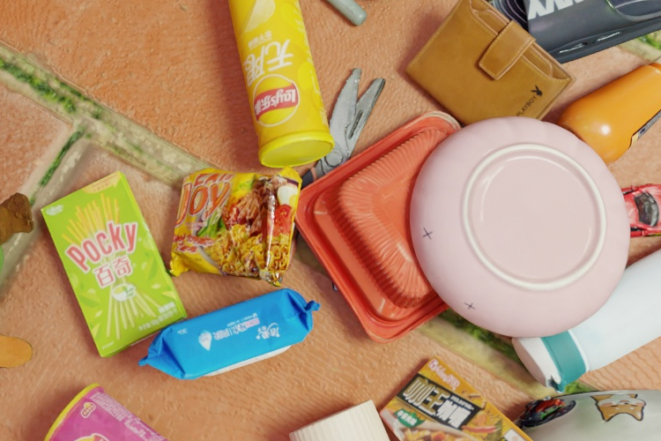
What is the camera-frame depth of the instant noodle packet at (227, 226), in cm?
73.9
